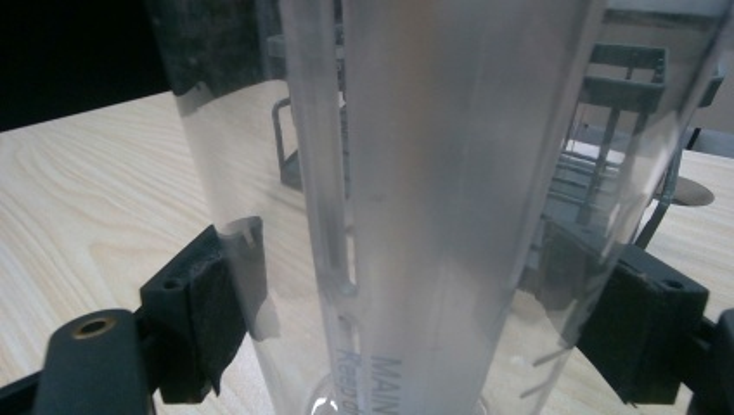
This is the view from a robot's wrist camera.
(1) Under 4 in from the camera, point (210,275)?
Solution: yep
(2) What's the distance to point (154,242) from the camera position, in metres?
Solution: 0.225 m
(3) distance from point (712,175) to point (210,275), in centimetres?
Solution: 35.9 cm
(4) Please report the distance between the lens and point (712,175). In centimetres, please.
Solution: 28.0 cm
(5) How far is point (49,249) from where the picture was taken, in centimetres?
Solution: 22.2 cm
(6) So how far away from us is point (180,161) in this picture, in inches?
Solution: 12.6 in
